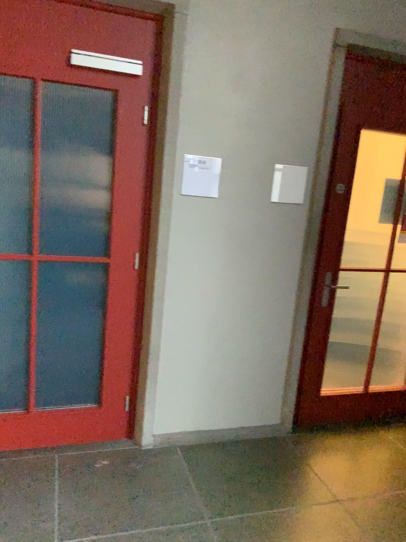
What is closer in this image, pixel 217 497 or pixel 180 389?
pixel 217 497

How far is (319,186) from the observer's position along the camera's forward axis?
2.74 metres

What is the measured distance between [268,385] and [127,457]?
3.17ft

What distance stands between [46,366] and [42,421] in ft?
1.04

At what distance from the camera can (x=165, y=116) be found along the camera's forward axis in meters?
2.34

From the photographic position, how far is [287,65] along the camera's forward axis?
247cm

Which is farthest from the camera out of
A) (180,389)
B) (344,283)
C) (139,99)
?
(344,283)

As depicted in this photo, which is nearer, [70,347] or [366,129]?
[70,347]

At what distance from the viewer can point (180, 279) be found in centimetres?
255

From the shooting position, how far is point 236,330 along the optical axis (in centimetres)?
273

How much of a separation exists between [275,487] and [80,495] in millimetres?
1016

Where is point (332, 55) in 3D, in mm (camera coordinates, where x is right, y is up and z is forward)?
(740, 1196, 2561)

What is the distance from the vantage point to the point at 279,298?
2.77m

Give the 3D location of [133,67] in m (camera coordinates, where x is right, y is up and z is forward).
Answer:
(-0.35, 1.01, 2.29)

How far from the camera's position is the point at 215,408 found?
280 cm

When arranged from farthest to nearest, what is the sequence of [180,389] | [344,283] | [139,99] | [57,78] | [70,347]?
[344,283], [180,389], [70,347], [139,99], [57,78]

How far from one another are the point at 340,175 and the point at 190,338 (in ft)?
4.47

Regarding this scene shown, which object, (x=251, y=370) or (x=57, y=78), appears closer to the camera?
(x=57, y=78)

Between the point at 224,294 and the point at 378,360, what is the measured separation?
1.32 meters

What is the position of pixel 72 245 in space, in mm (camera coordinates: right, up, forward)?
(-701, 105, 2416)

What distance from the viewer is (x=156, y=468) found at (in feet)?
8.18

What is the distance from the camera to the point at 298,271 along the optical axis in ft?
9.08

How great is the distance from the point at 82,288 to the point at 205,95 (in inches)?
48.2
